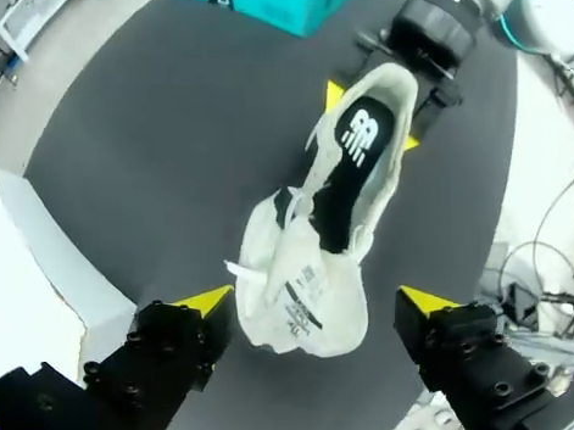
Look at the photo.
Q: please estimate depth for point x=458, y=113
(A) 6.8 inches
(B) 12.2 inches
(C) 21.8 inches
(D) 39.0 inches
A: (B)
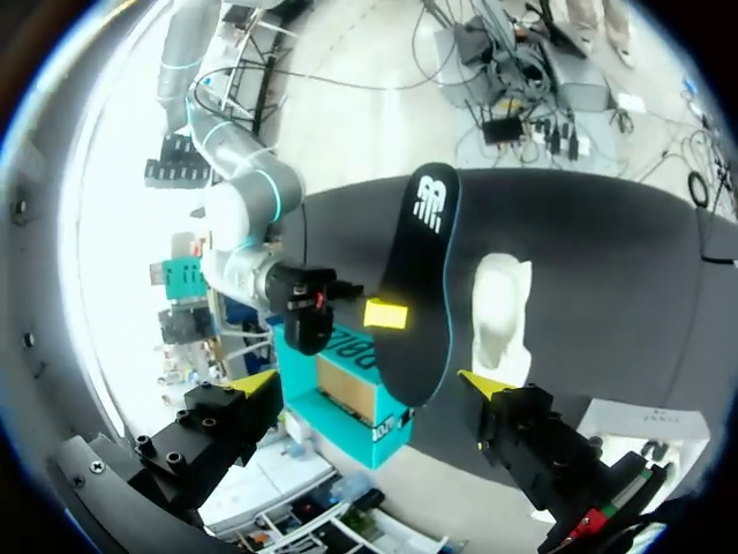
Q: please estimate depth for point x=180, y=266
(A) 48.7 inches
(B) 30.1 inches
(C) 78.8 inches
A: (C)
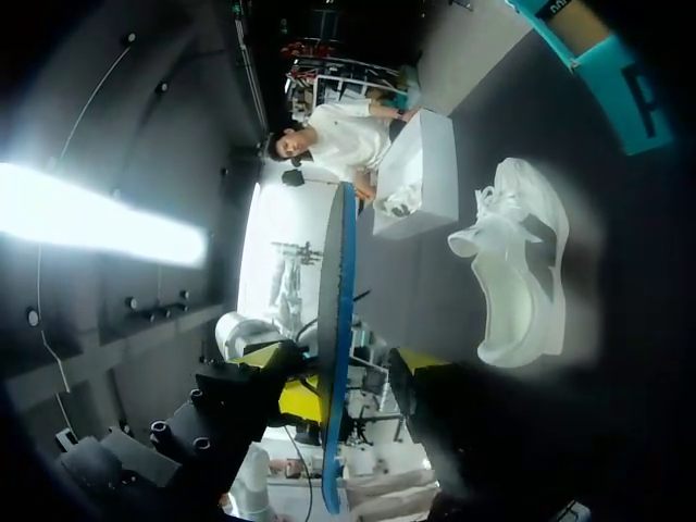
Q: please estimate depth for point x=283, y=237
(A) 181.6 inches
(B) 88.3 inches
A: (A)
